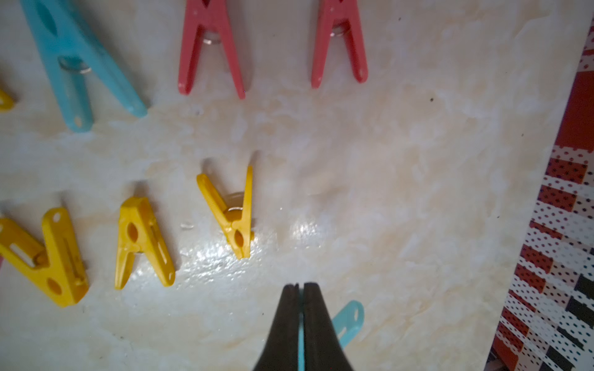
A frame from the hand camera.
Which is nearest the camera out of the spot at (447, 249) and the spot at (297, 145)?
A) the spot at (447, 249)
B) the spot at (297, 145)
B

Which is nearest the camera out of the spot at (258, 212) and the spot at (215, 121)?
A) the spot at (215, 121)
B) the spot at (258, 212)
A

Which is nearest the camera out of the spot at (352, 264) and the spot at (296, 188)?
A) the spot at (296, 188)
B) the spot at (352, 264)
A

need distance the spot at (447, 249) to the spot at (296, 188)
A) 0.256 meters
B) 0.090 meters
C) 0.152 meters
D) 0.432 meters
C

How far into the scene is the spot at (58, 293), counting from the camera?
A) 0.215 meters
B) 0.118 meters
B

